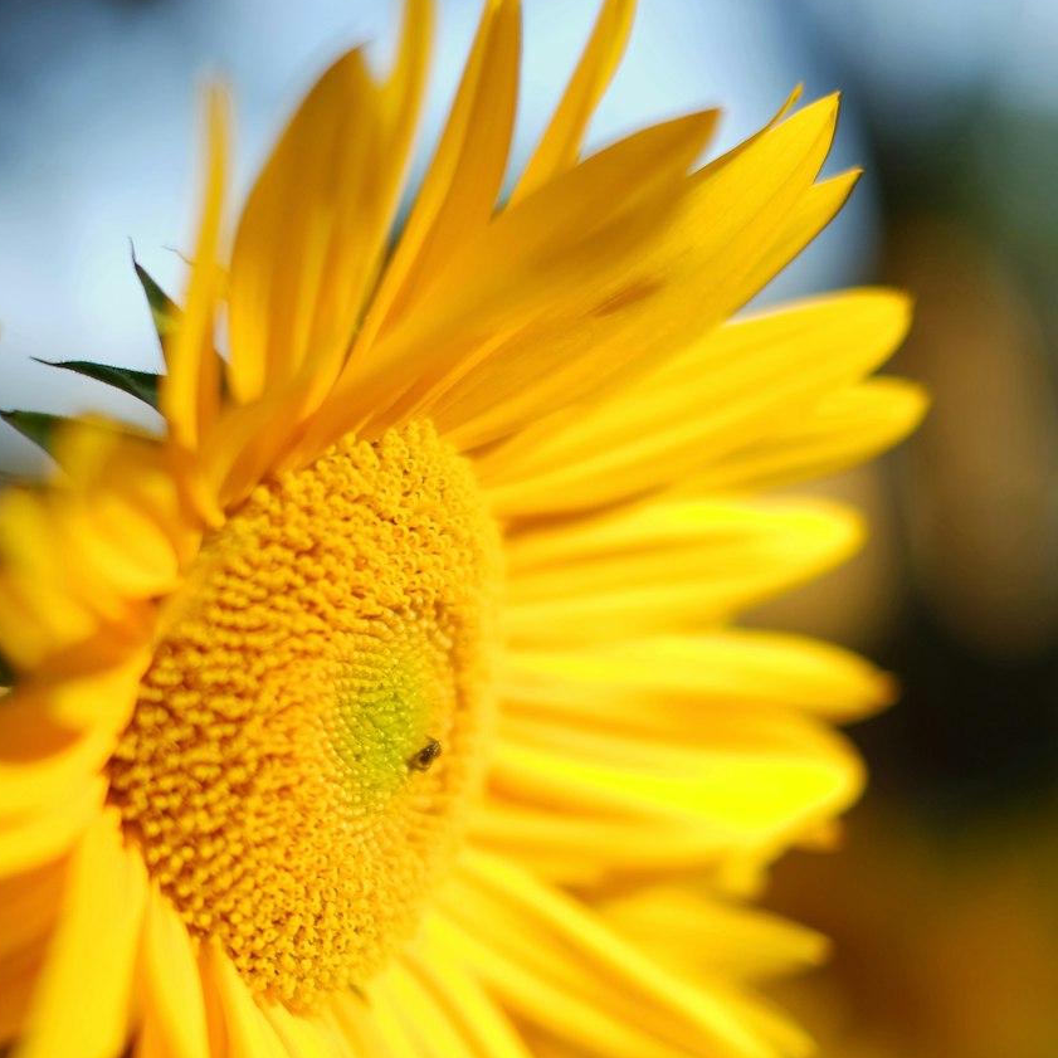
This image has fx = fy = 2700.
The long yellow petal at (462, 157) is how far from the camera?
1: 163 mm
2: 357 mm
2
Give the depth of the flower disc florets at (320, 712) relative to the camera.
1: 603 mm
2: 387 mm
2
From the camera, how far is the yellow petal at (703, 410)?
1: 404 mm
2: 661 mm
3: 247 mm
1
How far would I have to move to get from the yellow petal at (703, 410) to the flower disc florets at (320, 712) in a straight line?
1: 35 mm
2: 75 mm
2
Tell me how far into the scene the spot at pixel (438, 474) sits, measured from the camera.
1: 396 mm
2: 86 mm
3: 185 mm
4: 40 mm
1
